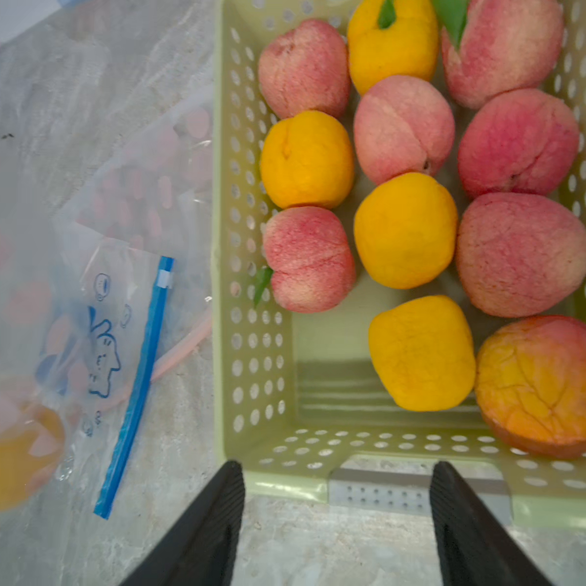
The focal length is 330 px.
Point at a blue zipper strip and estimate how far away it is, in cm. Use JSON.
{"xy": [140, 375], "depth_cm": 30.3}
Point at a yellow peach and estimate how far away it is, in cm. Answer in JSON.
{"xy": [1, 457], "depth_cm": 19.2}
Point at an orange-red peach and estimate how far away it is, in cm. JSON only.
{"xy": [543, 385], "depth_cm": 15.3}
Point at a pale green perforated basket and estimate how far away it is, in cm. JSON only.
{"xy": [246, 325], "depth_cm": 21.2}
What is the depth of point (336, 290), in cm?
21.0
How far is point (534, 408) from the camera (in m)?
0.154
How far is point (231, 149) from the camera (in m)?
0.216
